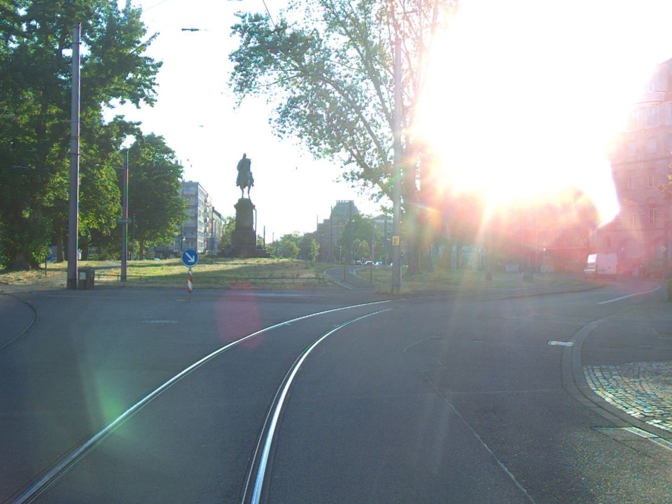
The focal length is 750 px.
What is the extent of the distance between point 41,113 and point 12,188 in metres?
4.58

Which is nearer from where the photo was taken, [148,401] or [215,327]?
[148,401]

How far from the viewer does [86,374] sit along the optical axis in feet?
31.1

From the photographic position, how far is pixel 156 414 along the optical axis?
737 centimetres

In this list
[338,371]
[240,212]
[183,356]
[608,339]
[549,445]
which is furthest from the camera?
[240,212]

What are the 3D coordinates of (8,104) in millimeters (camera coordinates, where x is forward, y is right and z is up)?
(44581, -19632, 8439)

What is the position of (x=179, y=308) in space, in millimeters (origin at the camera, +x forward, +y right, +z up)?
(22129, -4649, -1587)

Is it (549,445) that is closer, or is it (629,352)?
(549,445)

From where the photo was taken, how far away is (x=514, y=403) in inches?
334

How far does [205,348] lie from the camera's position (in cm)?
1274

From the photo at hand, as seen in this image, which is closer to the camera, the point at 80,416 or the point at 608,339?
the point at 80,416

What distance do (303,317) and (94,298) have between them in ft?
32.7

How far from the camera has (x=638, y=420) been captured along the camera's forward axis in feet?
25.6

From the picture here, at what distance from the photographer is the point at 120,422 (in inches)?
279

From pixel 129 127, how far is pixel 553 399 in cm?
4399

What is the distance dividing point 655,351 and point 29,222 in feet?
129

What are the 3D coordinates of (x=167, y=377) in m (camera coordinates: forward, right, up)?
(9.62, -2.17, -1.54)

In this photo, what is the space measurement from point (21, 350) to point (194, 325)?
5.09 m

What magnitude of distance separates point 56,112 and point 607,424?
4378cm

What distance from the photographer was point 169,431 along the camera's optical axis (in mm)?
6727

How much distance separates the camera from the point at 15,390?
27.3 feet

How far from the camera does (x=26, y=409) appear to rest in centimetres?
749

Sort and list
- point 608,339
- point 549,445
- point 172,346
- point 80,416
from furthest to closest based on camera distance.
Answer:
point 608,339 > point 172,346 > point 80,416 > point 549,445
